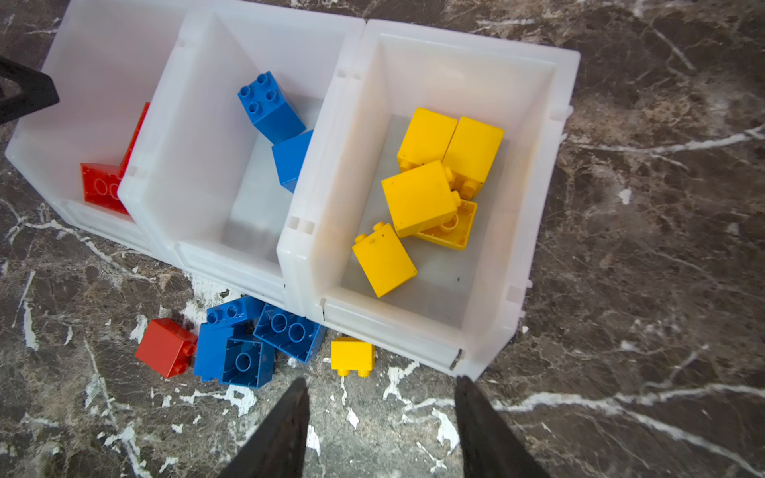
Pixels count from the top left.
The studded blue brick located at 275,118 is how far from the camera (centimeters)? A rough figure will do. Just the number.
22
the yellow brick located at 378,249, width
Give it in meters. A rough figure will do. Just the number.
0.03
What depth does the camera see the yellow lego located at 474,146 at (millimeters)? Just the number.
186
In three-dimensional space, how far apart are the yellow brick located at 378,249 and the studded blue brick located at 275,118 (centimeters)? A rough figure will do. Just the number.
13
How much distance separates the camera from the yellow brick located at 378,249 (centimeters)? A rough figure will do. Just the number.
19
